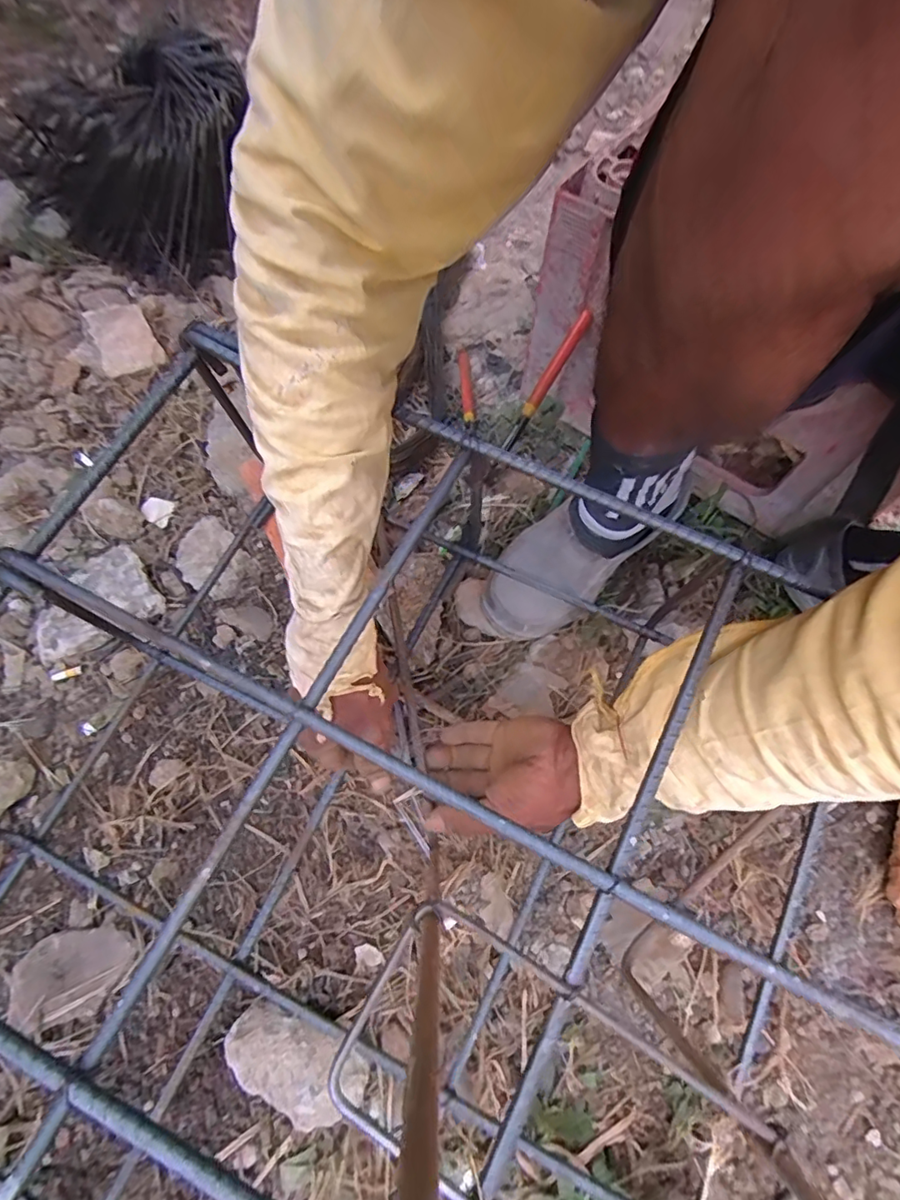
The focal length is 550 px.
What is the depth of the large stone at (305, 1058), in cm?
40.8
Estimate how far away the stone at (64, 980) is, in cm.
43.3
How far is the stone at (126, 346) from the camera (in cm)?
70.1
